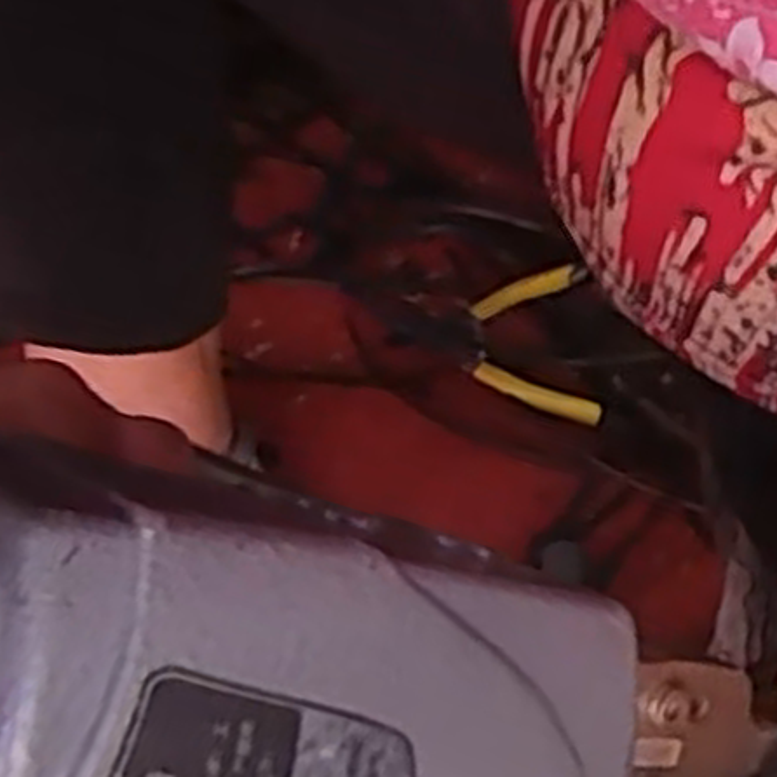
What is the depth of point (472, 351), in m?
0.806
